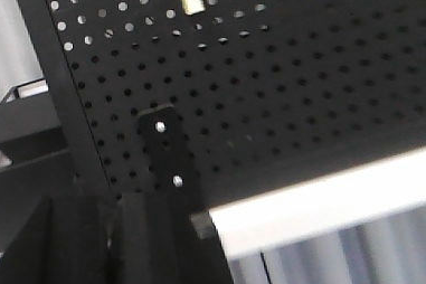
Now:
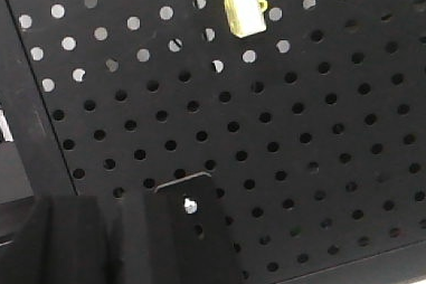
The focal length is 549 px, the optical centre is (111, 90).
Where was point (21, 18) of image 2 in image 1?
[52, 3]
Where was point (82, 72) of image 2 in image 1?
[90, 38]
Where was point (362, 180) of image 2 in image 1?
[273, 109]
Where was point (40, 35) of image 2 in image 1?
[64, 14]
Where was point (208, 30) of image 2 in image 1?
[170, 11]
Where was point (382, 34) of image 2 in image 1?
[281, 13]
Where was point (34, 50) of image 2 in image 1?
[59, 24]
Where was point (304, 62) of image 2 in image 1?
[231, 30]
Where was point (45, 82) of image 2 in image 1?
[66, 44]
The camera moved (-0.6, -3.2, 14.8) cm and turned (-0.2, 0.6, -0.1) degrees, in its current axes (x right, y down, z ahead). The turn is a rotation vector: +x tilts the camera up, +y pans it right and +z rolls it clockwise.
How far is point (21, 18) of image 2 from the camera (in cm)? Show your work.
In image 1: (52, 3)
Lens distortion: small
Corrected for the turn = (52, 3) rotated by (0.2, -0.6, 0.1) degrees = (46, 1)
Parallax in x = 46 − 21 = 25 px
Pixels from centre = 46 − 111 = -65 px
Depth = (focal length × move right − pixels from centre × move ahead) ÷ parallax = (549 × (-0.6) − (-65) × 14.8) ÷ 25 = (-329.4 − (-962)) ÷ 25 = 632.6 ÷ 25 = 25.3 cm
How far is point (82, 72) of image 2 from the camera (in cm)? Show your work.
In image 1: (90, 38)
Lens distortion: small
Corrected for the turn = (90, 38) rotated by (0.2, -0.6, 0.1) degrees = (84, 36)
Parallax in y = 36 − 72 = -36 px
Pixels from centre = 36 − 90 = -54 px
Depth = (focal length × move down − pixels from centre × move ahead) ÷ parallax = (549 × (-3.2) − (-54) × 14.8) ÷ (-36) = (-1756.8 − (-799.2)) ÷ (-36) = -957.6 ÷ (-36) = 26.6 cm
